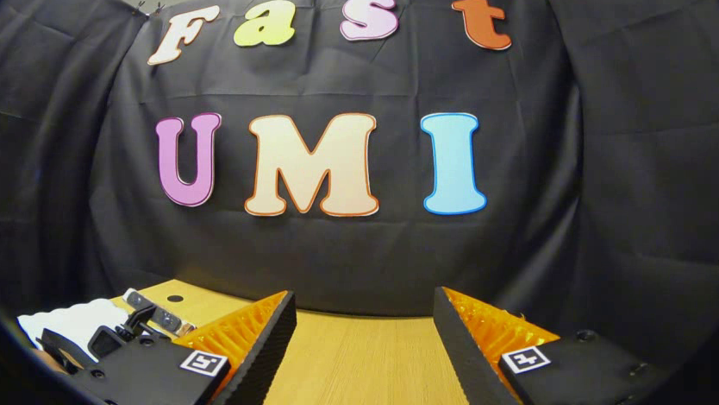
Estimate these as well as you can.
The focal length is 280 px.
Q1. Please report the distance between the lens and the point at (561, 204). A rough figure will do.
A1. About 0.66 m from the camera.

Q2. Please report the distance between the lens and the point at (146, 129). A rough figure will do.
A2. About 0.73 m from the camera.

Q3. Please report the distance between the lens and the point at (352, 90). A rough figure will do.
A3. About 0.72 m from the camera.

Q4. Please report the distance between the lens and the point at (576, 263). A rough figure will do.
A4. About 0.65 m from the camera.

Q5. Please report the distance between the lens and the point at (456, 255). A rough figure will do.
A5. About 0.71 m from the camera.

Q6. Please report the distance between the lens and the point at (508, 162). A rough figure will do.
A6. About 0.68 m from the camera.

